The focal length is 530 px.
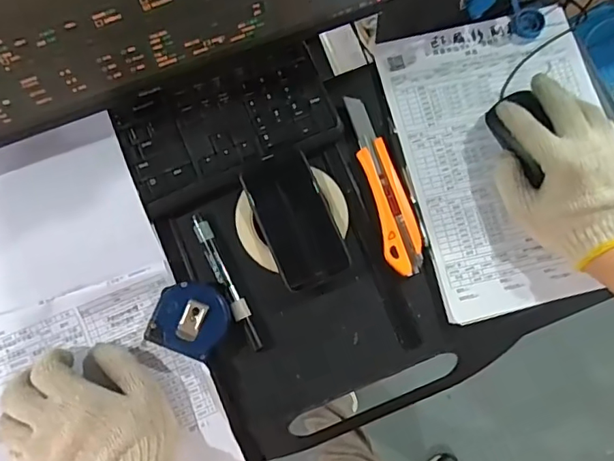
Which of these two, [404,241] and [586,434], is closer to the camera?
[404,241]

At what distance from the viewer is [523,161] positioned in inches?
19.99

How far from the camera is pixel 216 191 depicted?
0.52m

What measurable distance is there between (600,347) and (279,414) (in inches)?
42.17

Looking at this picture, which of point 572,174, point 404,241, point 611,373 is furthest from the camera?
point 611,373

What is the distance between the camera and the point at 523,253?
523 millimetres

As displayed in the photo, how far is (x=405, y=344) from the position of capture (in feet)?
1.66

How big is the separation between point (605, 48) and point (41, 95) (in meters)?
1.63

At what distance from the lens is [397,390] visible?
1.32m

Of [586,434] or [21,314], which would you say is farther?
[586,434]

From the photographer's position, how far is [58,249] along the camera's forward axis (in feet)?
1.64

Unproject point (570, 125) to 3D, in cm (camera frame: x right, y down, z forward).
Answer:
(23.9, -9.5, 48.6)

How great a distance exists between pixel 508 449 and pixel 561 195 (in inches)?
43.82

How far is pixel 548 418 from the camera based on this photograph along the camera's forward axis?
1351mm

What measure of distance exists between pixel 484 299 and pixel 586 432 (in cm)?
103.1

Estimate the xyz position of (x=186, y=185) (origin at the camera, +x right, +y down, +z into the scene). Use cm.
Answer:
(-11.7, -4.4, 51.3)

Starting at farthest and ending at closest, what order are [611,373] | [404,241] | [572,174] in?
1. [611,373]
2. [404,241]
3. [572,174]

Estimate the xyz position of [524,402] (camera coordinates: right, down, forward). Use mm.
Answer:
(558, 440, 1387)

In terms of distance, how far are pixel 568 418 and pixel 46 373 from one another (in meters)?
1.28

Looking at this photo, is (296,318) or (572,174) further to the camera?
(296,318)

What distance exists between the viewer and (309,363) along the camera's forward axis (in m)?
0.51

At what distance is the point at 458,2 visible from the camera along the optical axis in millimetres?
531

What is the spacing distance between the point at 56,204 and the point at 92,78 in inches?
5.29
